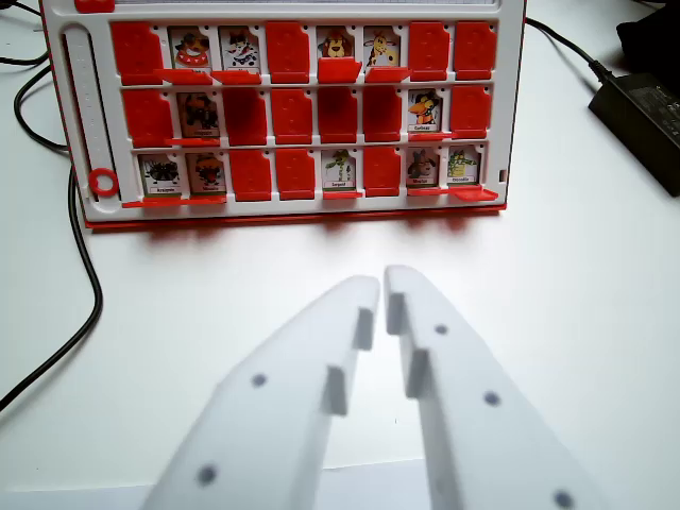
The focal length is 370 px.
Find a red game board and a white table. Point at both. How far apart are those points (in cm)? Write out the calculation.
Red game board: at (298, 106), depth ≈ 25.0 cm
White table: at (595, 319), depth ≈ 24.8 cm
Difference in the image plane ≈ 24.7 cm
Depth difference = 25.0 − 24.8 = 0.2 cm
Straight-line distance = √(difference in the image plane² + depth difference²) = √(24.7² + 0.2²) = 24.7 cm
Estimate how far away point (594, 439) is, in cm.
20.8
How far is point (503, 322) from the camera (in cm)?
24.4
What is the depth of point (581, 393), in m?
0.222
